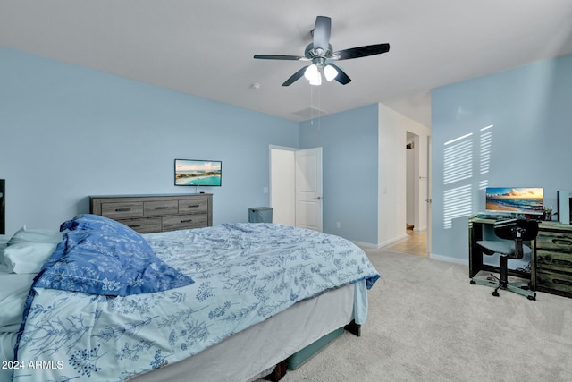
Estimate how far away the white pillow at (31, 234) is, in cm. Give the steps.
Opposite edges: (11, 236), (63, 234)
True span ≈ 30.9 cm
Span in the image = sqrt((63 - 11)^2 + (236 - 234)^2) = 52 px
Focal length ≈ 250 px
Distance from the camera = focal length * true span / span in the image = 250 * 30.9 / 52 = 148.6 cm
